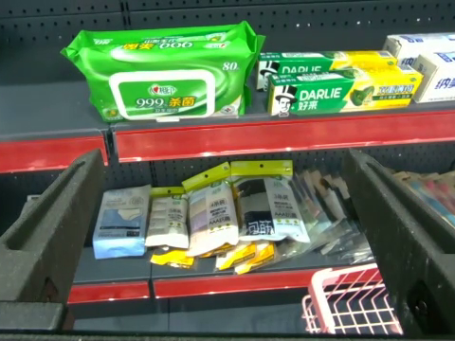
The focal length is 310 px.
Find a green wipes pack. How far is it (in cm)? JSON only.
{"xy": [167, 74], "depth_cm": 33.2}
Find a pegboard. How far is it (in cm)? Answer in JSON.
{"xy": [427, 157], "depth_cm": 87.8}
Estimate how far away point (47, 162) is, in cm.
40.7
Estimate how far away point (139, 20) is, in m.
0.584
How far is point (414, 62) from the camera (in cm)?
43.3
